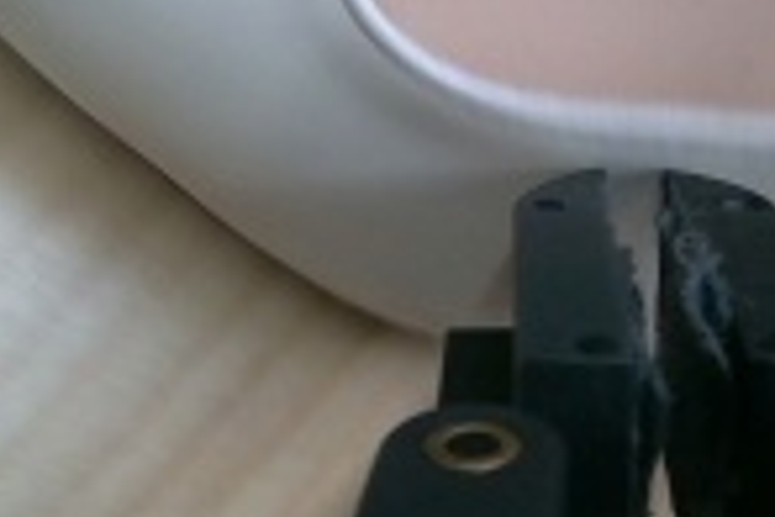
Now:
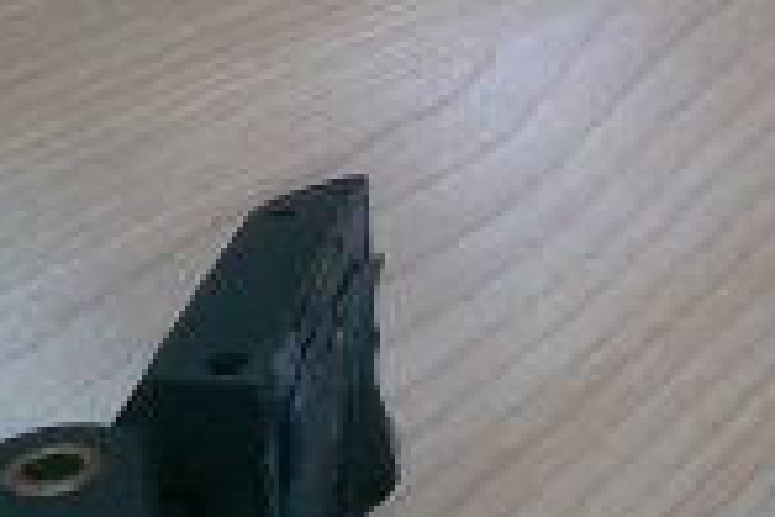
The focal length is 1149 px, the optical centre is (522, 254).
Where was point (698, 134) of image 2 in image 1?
out of view
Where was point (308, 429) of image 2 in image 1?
on the gripper
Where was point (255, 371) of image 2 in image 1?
on the gripper
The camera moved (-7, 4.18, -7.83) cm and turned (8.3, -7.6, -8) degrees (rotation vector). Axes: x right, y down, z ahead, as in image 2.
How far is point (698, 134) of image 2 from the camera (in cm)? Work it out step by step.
Same point in image 1: out of view, so can't triangulate
Depth ~ 19.3 cm
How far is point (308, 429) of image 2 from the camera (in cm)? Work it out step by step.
Same point in image 1: it moves with the camera, so can't triangulate
Depth ~ 8.3 cm
